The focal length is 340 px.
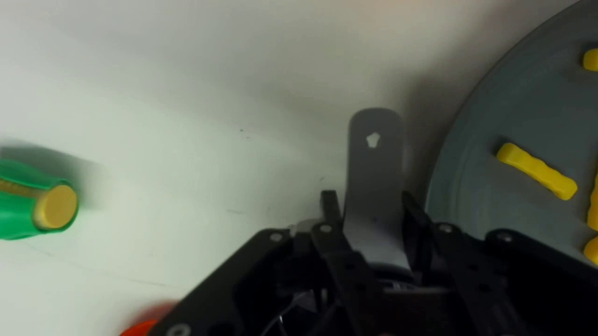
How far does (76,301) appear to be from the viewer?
0.808 ft

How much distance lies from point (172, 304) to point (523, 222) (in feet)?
0.825

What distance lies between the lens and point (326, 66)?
210 millimetres

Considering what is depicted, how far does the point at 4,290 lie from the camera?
0.797 ft

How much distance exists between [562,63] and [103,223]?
0.310 metres

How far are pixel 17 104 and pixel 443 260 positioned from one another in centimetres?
25.3

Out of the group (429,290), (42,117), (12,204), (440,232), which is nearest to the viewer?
(429,290)

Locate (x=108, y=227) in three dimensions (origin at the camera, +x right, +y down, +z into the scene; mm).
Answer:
(-130, 40, 233)

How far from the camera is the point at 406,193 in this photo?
0.519 ft

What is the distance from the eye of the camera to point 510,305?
3.12 inches

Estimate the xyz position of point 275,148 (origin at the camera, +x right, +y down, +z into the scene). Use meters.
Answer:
(-0.016, -0.014, 0.222)

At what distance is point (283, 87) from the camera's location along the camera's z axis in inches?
8.38

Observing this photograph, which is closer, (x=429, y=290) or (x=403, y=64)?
(x=429, y=290)

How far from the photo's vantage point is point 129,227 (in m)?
0.233

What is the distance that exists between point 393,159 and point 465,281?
0.073 m

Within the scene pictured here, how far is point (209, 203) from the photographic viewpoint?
23.0cm

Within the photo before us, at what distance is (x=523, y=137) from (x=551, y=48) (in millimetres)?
54

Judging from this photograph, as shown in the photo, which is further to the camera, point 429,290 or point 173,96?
point 173,96

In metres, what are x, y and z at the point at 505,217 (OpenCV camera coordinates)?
(0.137, 0.032, 0.230)

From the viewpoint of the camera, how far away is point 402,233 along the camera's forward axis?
0.149 metres

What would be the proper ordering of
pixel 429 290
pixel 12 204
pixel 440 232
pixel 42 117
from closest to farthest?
1. pixel 429 290
2. pixel 440 232
3. pixel 12 204
4. pixel 42 117

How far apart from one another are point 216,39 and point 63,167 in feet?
0.424

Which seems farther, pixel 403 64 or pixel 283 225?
pixel 283 225
